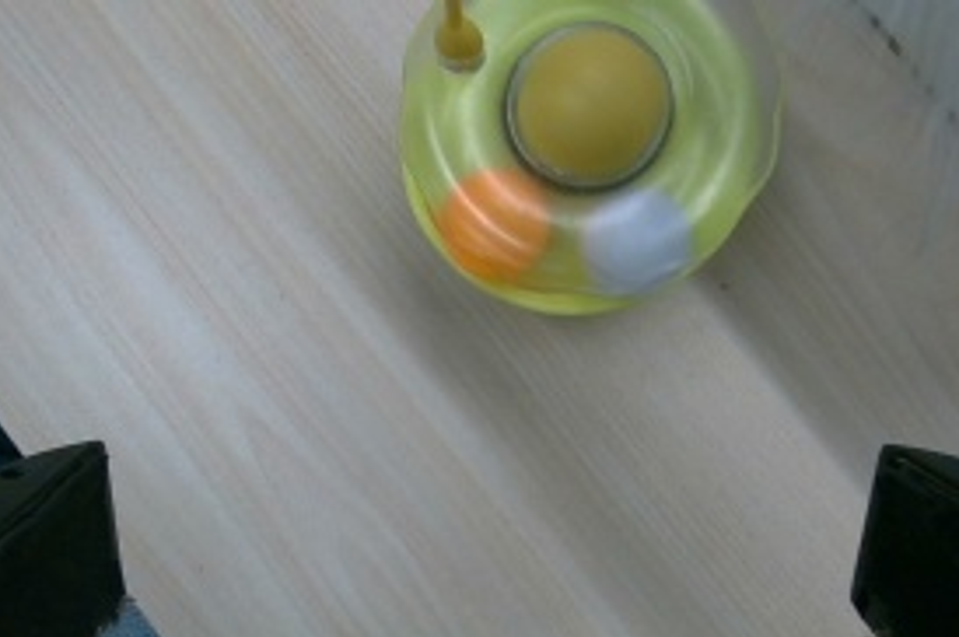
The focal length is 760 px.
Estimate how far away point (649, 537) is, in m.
0.221
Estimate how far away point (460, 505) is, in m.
0.226
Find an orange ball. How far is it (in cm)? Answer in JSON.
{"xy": [495, 222], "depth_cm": 17.3}
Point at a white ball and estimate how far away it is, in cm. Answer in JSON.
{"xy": [638, 229], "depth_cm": 16.8}
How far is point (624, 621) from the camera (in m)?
0.222
